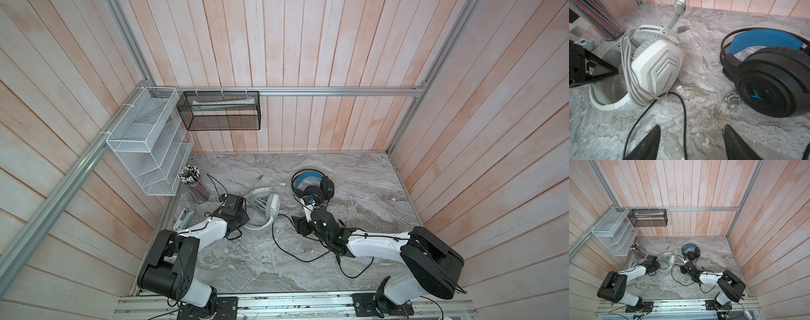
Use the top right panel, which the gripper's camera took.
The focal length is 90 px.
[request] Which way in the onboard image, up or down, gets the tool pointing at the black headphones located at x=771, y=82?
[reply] up
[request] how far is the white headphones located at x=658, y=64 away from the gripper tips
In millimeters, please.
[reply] 99 mm
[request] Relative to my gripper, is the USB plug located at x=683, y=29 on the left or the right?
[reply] left
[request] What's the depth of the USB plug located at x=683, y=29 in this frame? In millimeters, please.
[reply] 333 mm
